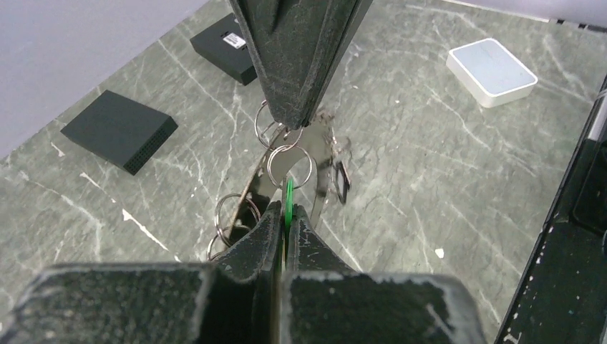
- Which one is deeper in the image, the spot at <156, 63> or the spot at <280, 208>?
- the spot at <156, 63>
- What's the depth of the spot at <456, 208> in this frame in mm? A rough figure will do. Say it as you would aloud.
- three hundred forty-two millimetres
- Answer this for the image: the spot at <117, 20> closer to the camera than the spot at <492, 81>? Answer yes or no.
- no
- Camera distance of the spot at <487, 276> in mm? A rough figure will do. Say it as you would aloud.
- three hundred one millimetres
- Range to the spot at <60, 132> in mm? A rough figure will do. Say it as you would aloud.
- five hundred seventeen millimetres
